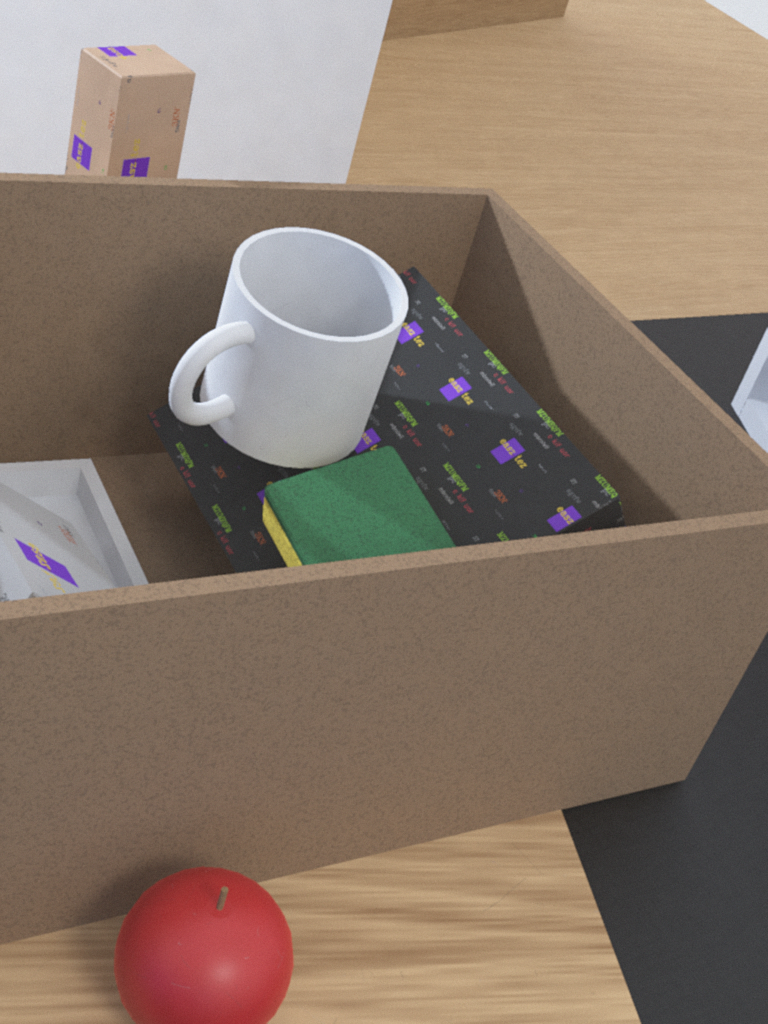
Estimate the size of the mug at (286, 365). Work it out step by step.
True span ≈ 11.0 cm
Edge pixels: (243, 452), (350, 241)
Apparent span = sqrt((350 - 243)^2 + (452 - 241)^2) = 237 px
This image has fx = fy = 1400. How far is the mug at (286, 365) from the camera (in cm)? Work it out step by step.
Distance from the camera = focal length * true span / apparent span = 1400 * 11.0 / 237 = 65.0 cm
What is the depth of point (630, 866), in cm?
64.7
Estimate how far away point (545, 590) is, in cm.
54.4
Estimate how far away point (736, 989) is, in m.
0.61
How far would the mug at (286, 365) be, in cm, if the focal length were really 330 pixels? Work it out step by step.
Distance from the camera = focal length * true span / apparent span = 330 * 11.0 / 237 = 15.3 cm
